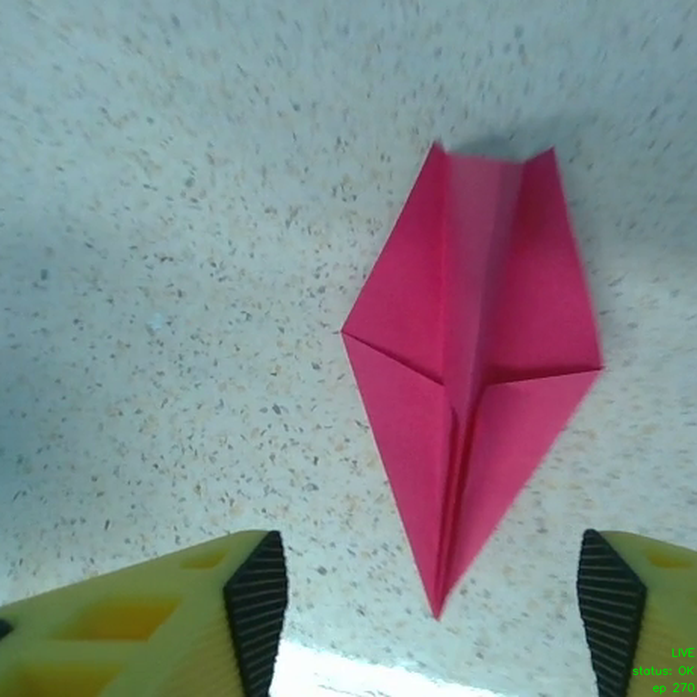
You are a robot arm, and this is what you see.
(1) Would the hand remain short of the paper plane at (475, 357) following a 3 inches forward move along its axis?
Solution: yes
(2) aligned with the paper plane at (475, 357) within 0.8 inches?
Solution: no
